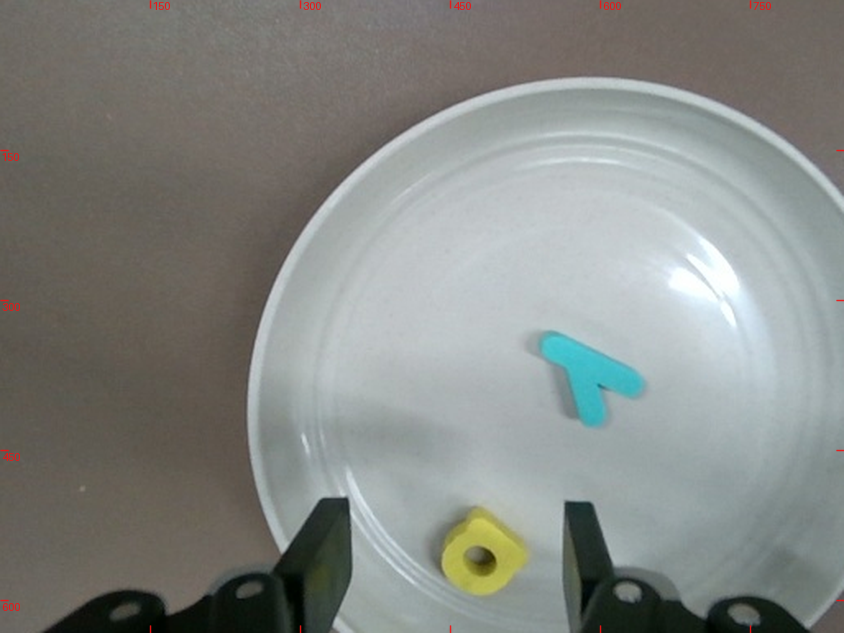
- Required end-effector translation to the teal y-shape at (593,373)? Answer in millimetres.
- right: 41 mm / up: 33 mm / forward: 43 mm
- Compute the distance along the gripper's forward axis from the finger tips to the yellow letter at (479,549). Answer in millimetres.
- 47 mm
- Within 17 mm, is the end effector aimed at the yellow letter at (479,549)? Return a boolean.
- false
